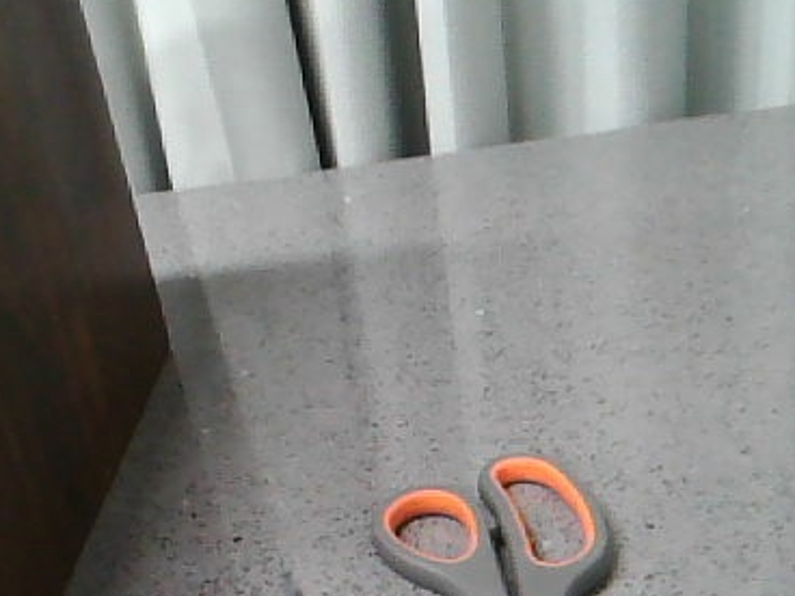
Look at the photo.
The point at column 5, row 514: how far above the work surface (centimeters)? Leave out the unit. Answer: 5.6
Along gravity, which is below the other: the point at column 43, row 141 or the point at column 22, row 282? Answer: point at column 22, row 282
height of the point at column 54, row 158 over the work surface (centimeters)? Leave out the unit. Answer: 13.7
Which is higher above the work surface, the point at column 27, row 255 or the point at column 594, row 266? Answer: point at column 27, row 255
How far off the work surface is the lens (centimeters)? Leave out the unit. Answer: 24.5
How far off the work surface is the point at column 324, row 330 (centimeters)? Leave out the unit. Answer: 0.0
